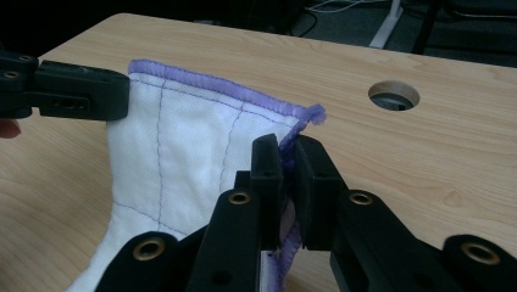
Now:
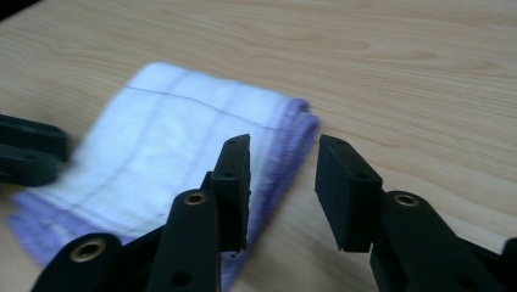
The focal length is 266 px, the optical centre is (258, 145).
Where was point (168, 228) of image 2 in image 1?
on the gripper
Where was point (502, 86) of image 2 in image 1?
out of view
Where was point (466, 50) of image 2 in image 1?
hidden
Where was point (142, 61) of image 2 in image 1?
[69, 212]
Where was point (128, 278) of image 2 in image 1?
on the gripper
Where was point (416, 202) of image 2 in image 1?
on the gripper
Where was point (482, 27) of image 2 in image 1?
[428, 203]
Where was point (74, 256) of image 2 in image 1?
on the gripper
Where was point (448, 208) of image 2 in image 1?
out of view
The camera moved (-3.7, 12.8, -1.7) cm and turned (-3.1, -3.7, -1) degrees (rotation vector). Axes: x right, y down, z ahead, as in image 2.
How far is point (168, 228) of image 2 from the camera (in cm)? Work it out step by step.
In image 1: it moves with the camera, so can't triangulate
Depth ~ 6.1 cm
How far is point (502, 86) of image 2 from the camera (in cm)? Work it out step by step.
In image 1: out of view, so can't triangulate
Depth ~ 16.8 cm
